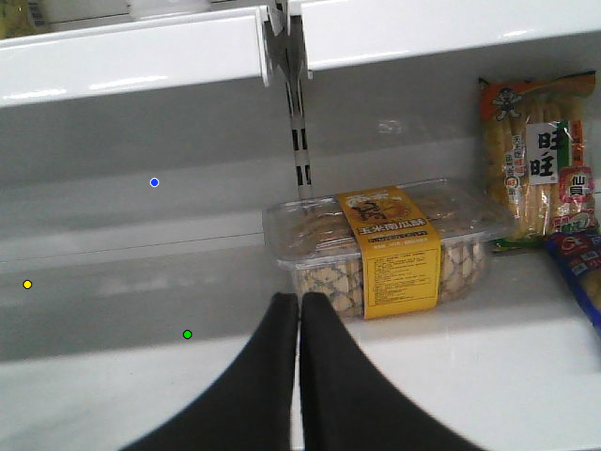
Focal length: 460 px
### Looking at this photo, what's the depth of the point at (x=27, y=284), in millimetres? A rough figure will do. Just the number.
644

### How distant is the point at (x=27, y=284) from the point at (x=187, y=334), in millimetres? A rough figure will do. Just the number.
300

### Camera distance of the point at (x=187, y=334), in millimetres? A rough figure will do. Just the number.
492

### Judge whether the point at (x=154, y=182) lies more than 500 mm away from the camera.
yes

